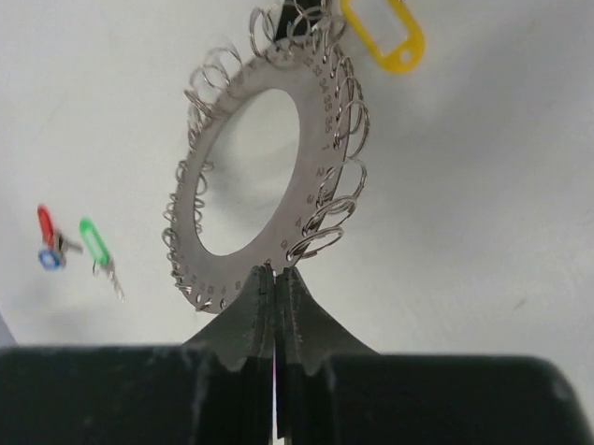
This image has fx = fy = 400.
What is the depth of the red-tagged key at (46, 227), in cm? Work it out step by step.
True size ≈ 4.8 cm
Edge pixels: (42, 205), (50, 247)
Size in the image = √((50 − 42)² + (247 − 205)²) = 43 px
Distance from the camera = focal length × true size ÷ size in the image = 400 × 4.8 ÷ 43 = 44.7 cm
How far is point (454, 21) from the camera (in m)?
0.16
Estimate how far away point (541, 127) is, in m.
0.16
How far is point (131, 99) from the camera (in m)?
0.30
